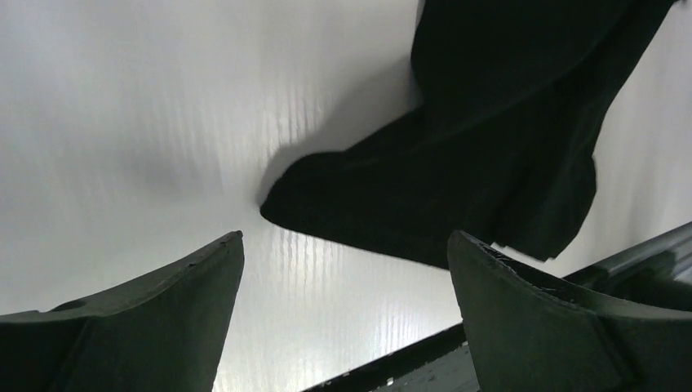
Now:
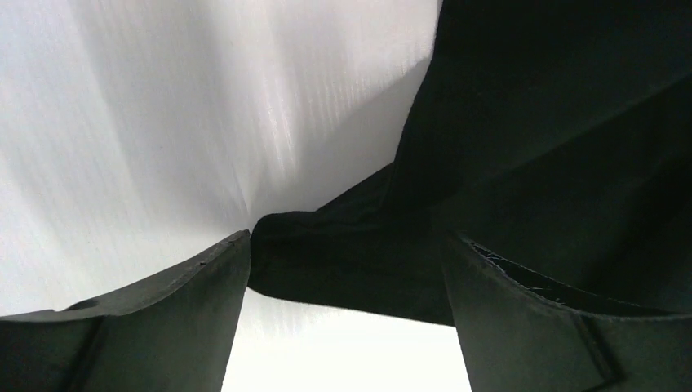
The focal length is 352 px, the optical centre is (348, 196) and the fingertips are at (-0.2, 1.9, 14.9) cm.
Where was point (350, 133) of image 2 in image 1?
[360, 97]
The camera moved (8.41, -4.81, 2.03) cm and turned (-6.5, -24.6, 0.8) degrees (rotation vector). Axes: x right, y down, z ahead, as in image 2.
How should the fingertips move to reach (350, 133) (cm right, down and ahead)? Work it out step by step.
Match in image 1: (360, 97)
Lens distortion: small
Corrected for the turn = (360, 97) rotated by (6.5, 24.6, -0.8) degrees = (526, 35)
Shift in x = 526 - 350 = 176 px
Pixels from centre = 526 - 348 = 178 px
Depth = (focal length * move right - pixels from centre * move ahead) / shift = (352 * 8.41 - 178 * 2.03) / 176 = (2960.32 - 361.34) / 176 = 2598.98 / 176 = 14.8 cm
Right of the camera = (x - centre x) * depth / focal length = (350 - 348) * 14.8 / 352 = 0.1 cm
Down from the camera = (y - centre y) * depth / focal length = (133 - 196) * 14.8 / 352 = -2.6 cm
From the fingertips = (right, down, depth) - fingertips = (0.1, -2.6, 14.8) - (-0.2, 1.9, 14.9) = (0.3, -4.5, -0.1) cm
Between the fingers? no
